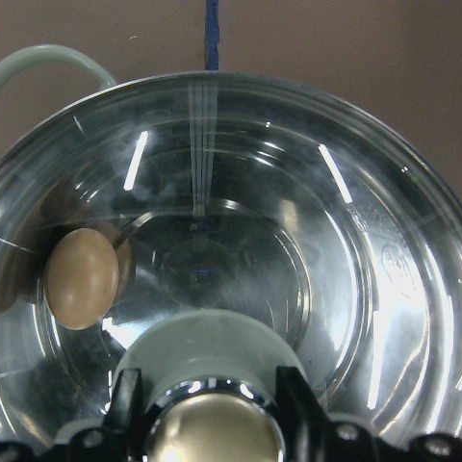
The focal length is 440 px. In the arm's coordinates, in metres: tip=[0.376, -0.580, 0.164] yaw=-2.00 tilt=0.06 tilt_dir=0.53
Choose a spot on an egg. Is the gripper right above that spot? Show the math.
Egg: at (81, 278)
Where the gripper would land: (208, 395)
Gap right in the picture ~ -0.066 m
Gap up in the picture ~ 0.029 m
Picture right, in the arm's axes = (cos(yaw), sin(yaw)) = (cos(-2.00), sin(-2.00)) = (-0.416, -0.909)
Picture up, in the arm's axes = (-sin(yaw), cos(yaw)) = (0.909, -0.416)
Move = gap right * picture right + gap up * picture up = -0.066 * (-0.416, -0.909) + 0.029 * (0.909, -0.416) = (0.054, 0.048) m
New position = tip + move = (0.376, -0.580) + (0.054, 0.048) = (0.430, -0.532) m
Distance to move = sqrt(0.054**2 + 0.048**2) = 0.072 m
Lined up (within 0.02 m)? 0.072 >= 0.02, so no
